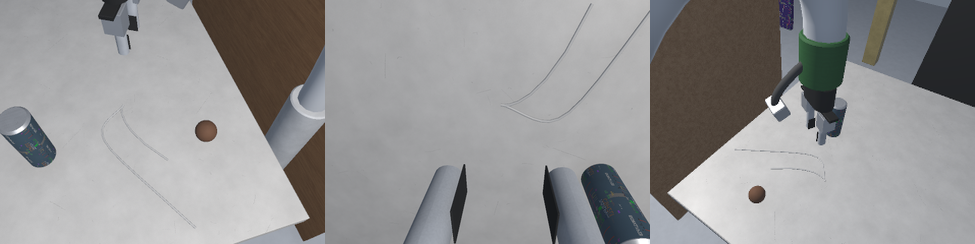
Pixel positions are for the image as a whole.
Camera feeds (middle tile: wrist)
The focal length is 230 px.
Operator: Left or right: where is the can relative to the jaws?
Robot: Right
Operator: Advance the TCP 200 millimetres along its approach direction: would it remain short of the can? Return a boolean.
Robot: False
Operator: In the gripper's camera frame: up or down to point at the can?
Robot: Down
